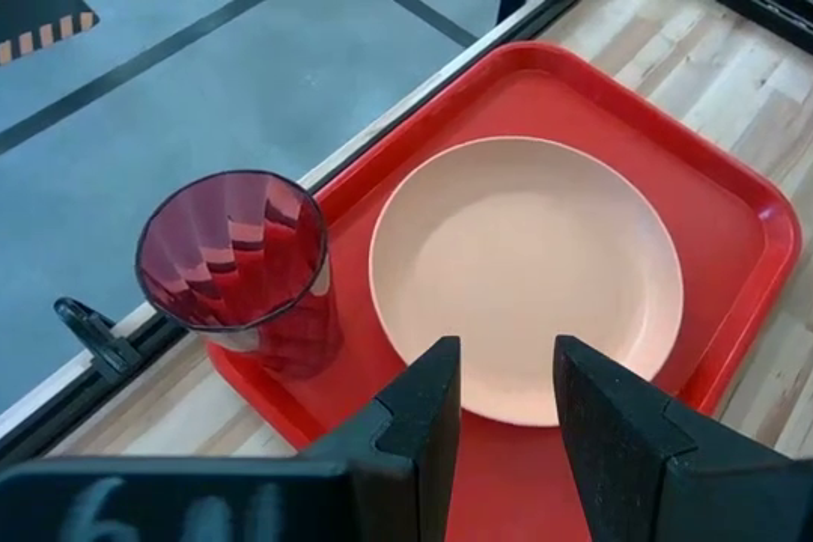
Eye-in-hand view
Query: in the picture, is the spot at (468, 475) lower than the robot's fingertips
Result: Yes.
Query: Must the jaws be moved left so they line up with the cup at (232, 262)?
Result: Yes.
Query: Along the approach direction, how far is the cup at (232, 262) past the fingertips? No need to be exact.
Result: Something like 18 cm.
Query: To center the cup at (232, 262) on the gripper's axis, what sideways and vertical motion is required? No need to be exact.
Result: You'd move 16 cm to the left and 4 cm down.
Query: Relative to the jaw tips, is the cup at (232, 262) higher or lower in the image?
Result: The cup at (232, 262) is higher in the image.
